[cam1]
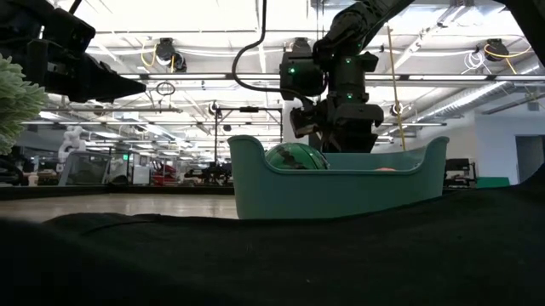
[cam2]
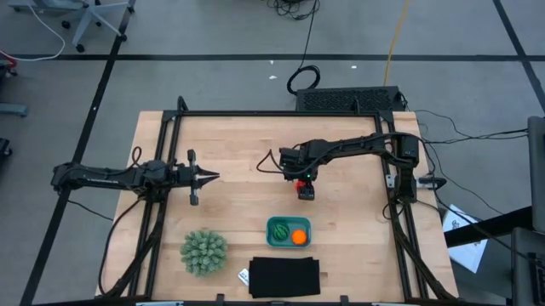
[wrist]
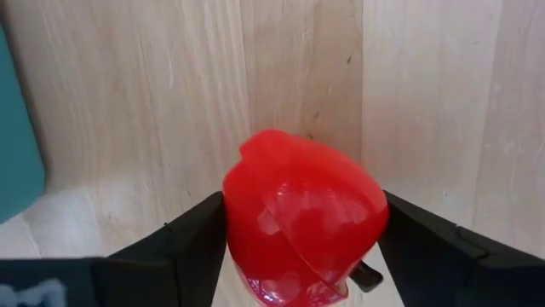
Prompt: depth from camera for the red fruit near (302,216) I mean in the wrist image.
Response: 7.4 cm.

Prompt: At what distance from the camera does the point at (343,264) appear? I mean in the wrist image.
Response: 7.6 cm.

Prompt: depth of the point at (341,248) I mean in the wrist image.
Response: 7.5 cm.

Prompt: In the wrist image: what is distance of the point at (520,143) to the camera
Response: 10.6 cm.

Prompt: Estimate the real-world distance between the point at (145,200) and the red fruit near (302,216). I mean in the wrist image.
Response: 9.9 cm.

